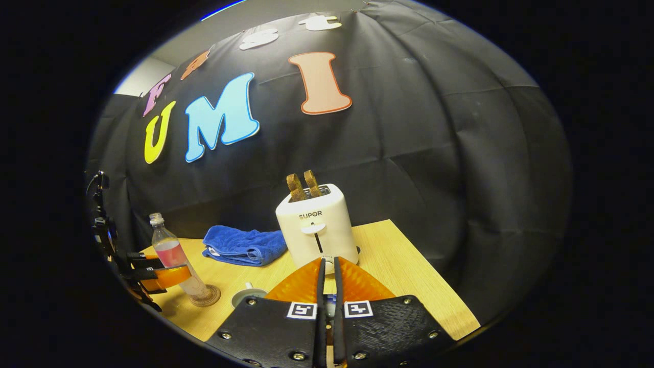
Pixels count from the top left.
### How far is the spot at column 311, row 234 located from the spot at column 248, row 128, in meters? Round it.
about 0.40 m

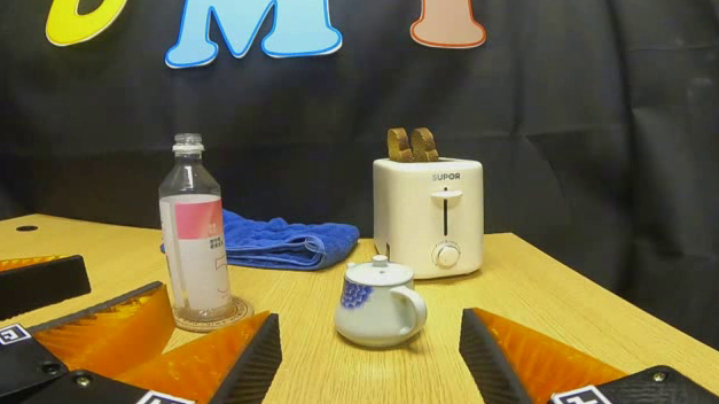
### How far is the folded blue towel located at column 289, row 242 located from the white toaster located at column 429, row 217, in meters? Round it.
about 0.20 m

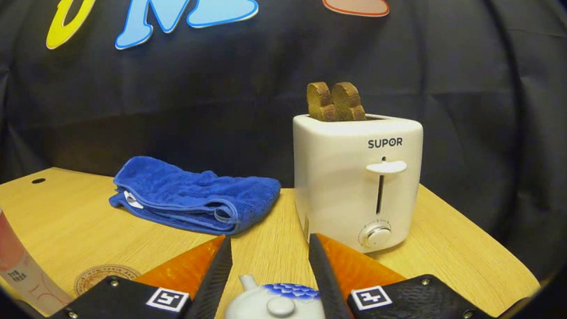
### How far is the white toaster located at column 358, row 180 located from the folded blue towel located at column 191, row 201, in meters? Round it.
about 0.24 m

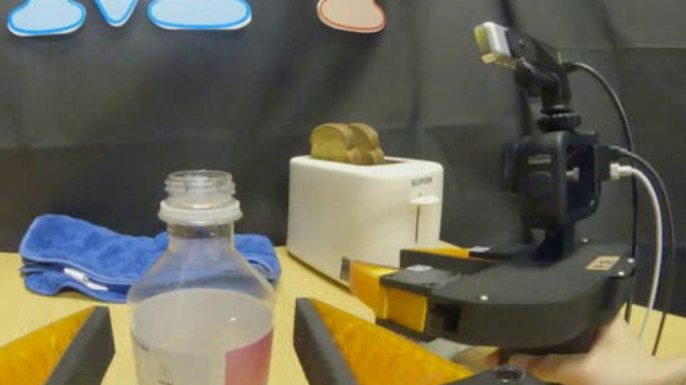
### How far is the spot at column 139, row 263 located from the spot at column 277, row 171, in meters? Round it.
about 0.27 m

